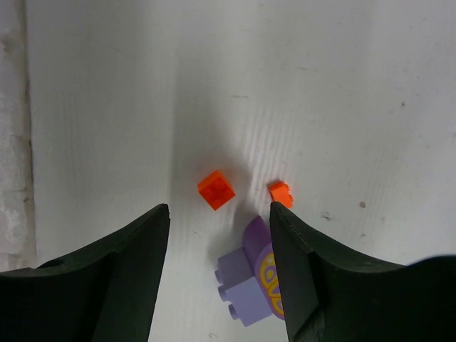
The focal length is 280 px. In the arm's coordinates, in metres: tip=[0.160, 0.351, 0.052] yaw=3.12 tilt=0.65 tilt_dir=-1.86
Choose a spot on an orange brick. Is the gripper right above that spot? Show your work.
Orange brick: pixel (216, 190)
Where the gripper would land: (215, 200)
Gap right in the image ≈ 0.000 m
Gap up in the image ≈ 0.006 m
Image right, in the arm's axes = (cos(yaw), sin(yaw)) = (cos(3.12), sin(3.12)) = (-1.000, 0.022)
Image up, in the arm's axes = (-sin(yaw), cos(yaw)) = (-0.022, -1.000)
Move = gap right × image right + gap up × image up = 0.000 × (-1.000, 0.022) + 0.006 × (-0.022, -1.000) = (0.000, -0.006) m
Target = tip + move = (0.160, 0.351) + (0.000, -0.006) = (0.160, 0.345) m
Distance to move = √(0.000² + (-0.006)²) = 0.006 m
Lined up (within 0.02 m)? 0.006 < 0.02, so yes
